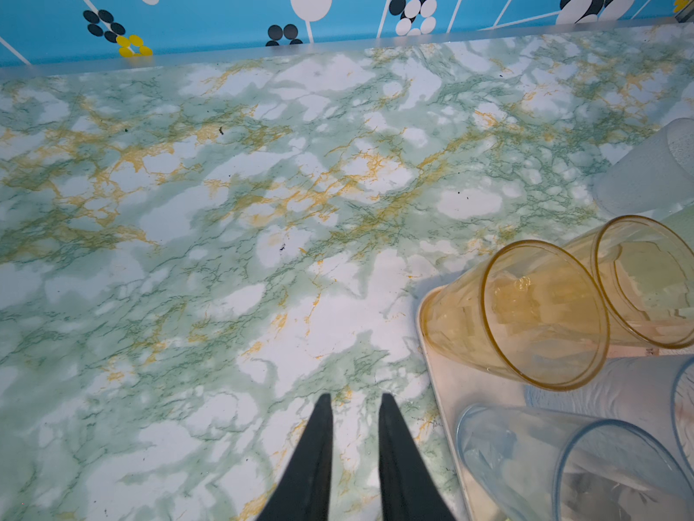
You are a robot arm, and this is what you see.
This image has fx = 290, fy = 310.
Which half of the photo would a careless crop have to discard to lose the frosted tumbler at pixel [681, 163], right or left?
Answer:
right
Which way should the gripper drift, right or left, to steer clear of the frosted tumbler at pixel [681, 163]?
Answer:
left
